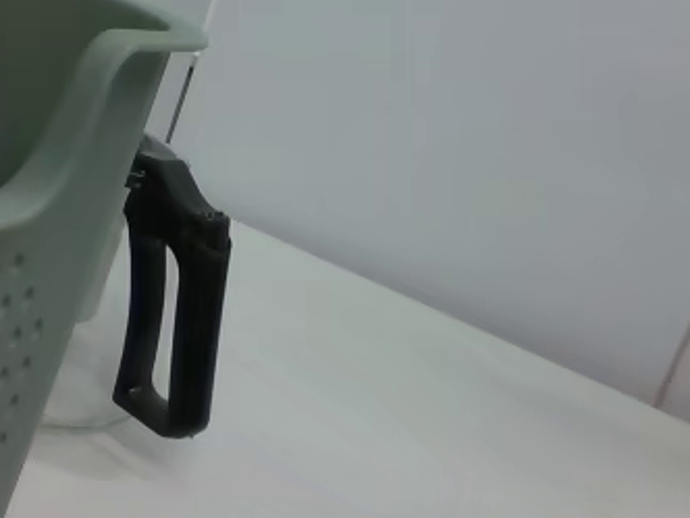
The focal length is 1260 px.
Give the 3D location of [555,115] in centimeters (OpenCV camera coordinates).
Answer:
(13.6, -9.4, 83.7)

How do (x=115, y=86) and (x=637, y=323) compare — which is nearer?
(x=115, y=86)

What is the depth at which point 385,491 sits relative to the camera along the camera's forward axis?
0.563m

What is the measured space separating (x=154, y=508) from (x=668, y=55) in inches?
19.19

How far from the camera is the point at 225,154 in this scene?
90.1 cm

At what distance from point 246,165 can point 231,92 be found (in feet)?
0.174

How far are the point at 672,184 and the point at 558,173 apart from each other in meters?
0.070

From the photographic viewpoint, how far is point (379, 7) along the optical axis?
2.799 ft

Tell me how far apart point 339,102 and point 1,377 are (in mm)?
609

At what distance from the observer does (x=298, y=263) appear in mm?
851

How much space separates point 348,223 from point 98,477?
0.431 metres

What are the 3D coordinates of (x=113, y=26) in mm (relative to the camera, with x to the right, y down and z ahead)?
(-61, -62, 328)

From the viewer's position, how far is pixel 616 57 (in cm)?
82.1

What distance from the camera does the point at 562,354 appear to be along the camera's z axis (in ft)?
2.843

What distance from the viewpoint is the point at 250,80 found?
886mm

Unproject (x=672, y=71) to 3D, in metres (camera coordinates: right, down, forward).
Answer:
(0.203, -0.118, 0.814)

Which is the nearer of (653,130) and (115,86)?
(115,86)

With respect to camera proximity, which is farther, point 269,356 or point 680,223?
point 680,223

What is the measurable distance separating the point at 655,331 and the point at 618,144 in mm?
124

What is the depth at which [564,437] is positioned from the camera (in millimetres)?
715

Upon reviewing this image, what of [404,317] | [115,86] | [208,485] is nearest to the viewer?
[115,86]

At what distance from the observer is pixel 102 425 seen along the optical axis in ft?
1.698

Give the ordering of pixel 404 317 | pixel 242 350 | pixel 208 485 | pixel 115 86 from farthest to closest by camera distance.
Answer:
pixel 404 317
pixel 242 350
pixel 208 485
pixel 115 86
